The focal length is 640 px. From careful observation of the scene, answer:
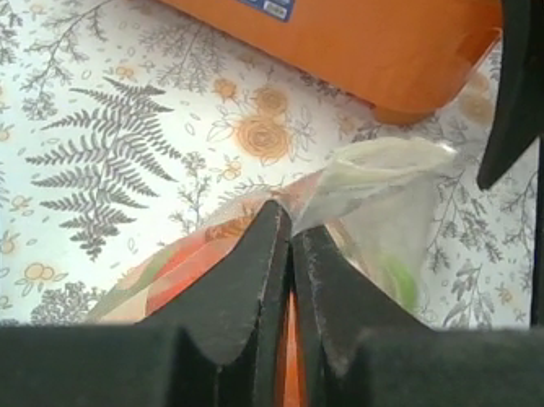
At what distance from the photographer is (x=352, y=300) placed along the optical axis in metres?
0.089

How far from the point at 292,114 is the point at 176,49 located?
4.43 inches

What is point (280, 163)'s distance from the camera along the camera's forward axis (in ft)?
1.614

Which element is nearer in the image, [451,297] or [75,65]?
[451,297]

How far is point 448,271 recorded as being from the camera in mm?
475

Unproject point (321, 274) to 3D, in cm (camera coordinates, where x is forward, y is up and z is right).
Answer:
(10.0, -1.1, 0.8)

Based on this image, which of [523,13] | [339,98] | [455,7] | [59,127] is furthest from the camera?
[339,98]

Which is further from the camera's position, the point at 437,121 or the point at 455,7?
the point at 437,121

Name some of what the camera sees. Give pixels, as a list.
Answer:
- bag (394, 186)

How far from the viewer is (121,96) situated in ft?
1.608

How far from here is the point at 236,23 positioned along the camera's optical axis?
51.0 cm

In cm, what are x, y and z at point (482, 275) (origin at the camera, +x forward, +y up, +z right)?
(48.1, -5.4, 15.9)

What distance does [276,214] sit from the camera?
0.134 m

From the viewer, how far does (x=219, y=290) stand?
9.3 centimetres

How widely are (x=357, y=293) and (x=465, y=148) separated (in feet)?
1.613

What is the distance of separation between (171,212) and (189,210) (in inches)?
0.49

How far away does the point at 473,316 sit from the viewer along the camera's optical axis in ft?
1.503

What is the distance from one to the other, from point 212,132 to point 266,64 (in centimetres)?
9.6
